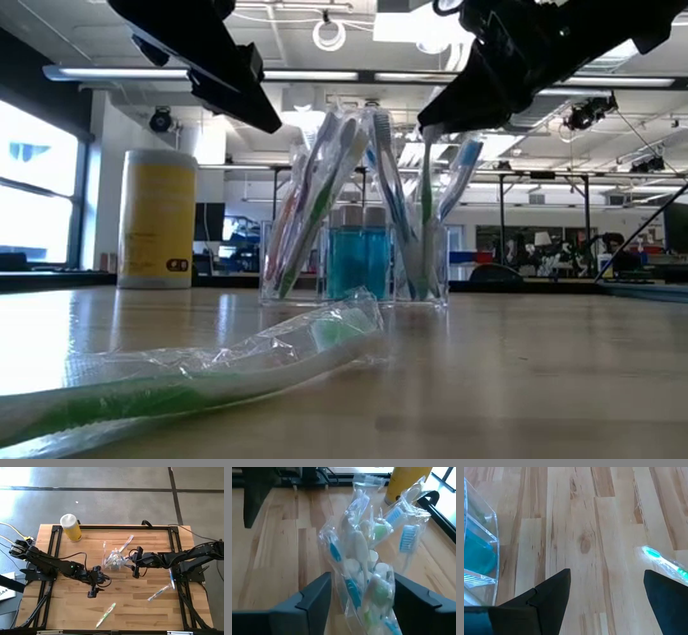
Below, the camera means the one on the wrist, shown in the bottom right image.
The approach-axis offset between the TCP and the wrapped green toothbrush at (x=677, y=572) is 13.0 centimetres.
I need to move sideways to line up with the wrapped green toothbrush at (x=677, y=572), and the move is 12.9 centimetres to the right.
